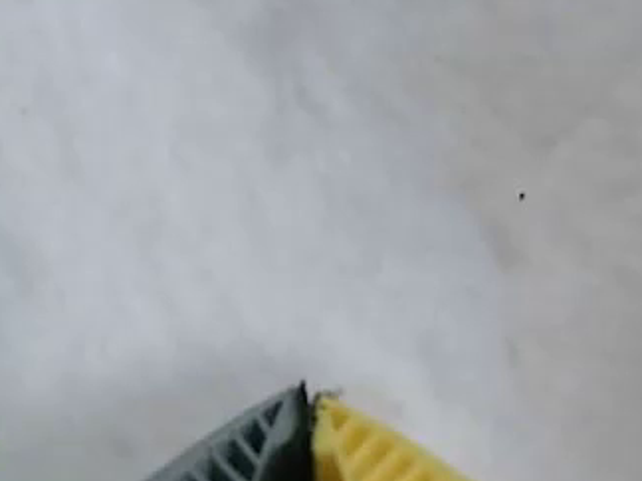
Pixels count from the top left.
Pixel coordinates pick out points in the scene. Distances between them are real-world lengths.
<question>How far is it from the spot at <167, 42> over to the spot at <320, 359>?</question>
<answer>~6.0 cm</answer>
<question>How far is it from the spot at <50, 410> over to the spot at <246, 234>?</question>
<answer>~4.3 cm</answer>
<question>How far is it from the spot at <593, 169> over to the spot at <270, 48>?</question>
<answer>~5.7 cm</answer>
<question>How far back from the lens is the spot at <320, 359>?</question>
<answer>~14.3 cm</answer>
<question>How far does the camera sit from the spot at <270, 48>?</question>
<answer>~15.3 cm</answer>
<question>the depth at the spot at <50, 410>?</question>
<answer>~14.8 cm</answer>
